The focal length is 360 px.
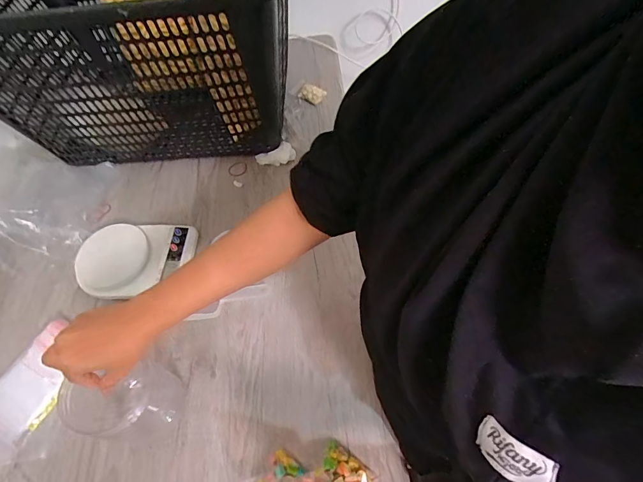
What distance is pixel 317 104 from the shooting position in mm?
752

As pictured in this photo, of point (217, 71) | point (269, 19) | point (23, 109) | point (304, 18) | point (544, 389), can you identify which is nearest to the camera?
point (544, 389)

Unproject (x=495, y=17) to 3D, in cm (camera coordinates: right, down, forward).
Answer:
(10.2, -13.1, 21.0)

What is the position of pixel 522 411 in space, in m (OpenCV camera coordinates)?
(0.100, 0.085, 0.179)

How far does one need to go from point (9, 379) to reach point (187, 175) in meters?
0.40

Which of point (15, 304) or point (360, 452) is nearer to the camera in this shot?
point (360, 452)

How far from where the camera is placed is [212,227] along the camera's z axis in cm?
63.0

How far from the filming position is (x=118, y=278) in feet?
1.80

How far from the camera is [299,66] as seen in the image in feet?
2.68

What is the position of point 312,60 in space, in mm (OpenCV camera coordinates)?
(-20, -422, 836)

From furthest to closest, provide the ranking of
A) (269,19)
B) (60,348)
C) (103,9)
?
(269,19), (103,9), (60,348)

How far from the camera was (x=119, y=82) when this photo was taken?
20.18 inches

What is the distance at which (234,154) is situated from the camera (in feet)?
2.33

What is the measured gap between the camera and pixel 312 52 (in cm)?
83.5

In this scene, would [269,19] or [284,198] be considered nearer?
[284,198]

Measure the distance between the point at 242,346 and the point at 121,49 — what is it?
16.83 inches

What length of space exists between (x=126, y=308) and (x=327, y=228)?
0.21m

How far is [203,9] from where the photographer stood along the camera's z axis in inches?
16.05

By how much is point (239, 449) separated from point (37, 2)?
0.90 metres

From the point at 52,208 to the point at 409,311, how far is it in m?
0.67

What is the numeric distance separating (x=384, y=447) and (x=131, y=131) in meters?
0.62

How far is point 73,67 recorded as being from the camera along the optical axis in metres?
0.49
